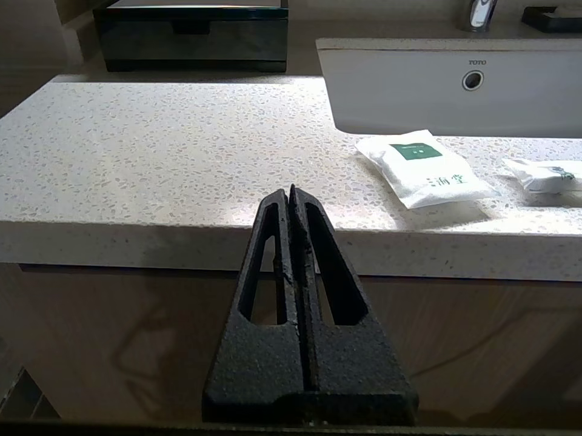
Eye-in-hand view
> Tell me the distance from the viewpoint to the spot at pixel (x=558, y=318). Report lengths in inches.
11.9 in.
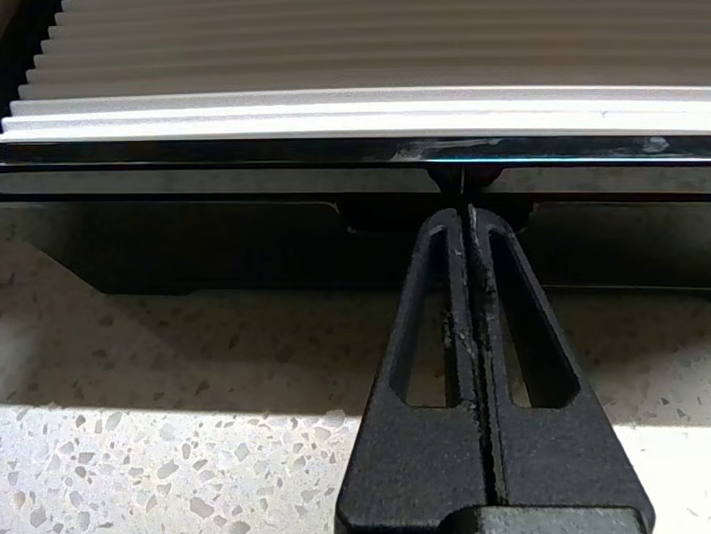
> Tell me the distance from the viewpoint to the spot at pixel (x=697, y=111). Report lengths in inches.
4.6 in.
